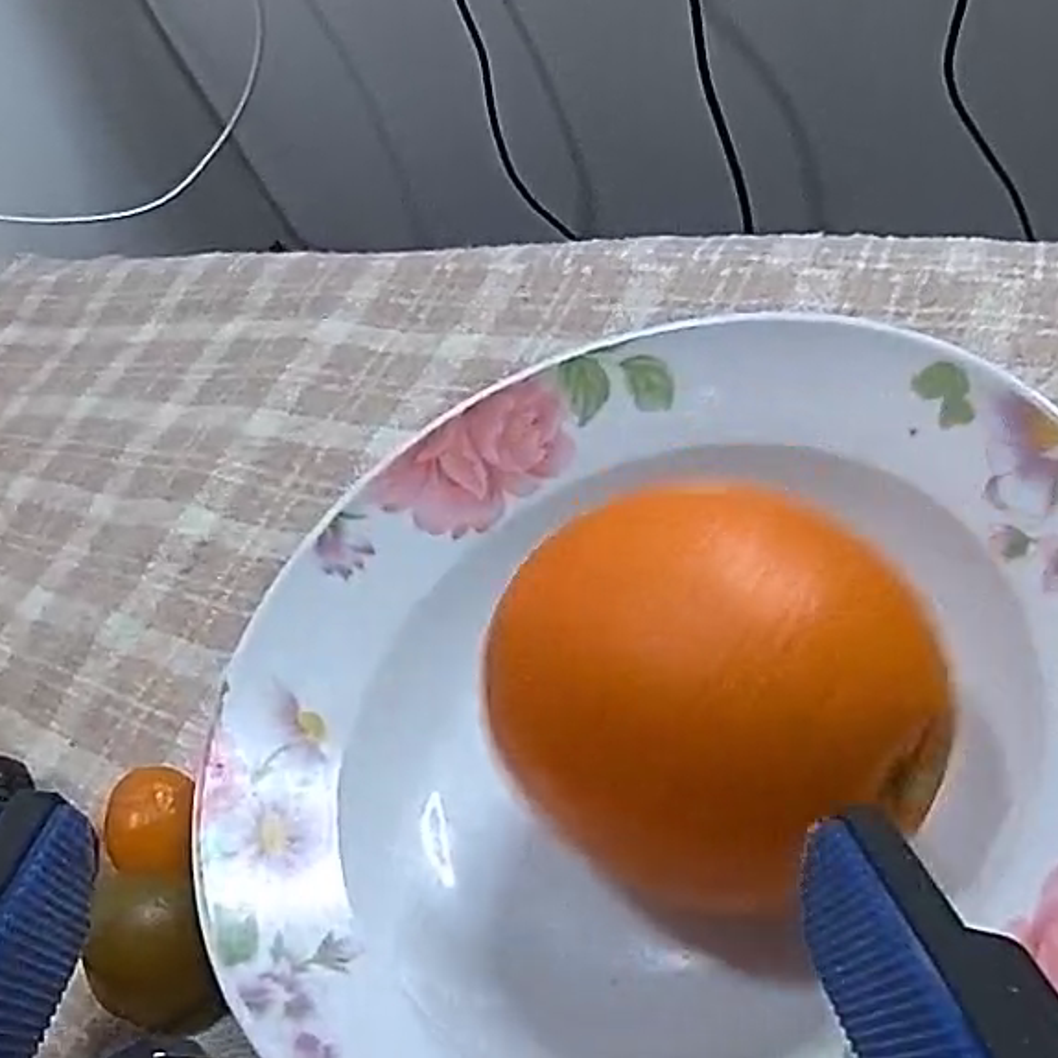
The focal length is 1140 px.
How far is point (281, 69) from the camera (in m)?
0.573
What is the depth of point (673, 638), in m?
0.157
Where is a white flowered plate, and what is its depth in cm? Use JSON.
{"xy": [467, 1007], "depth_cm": 17.9}
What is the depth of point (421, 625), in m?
0.234
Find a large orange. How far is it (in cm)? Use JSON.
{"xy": [712, 673], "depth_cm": 15.3}
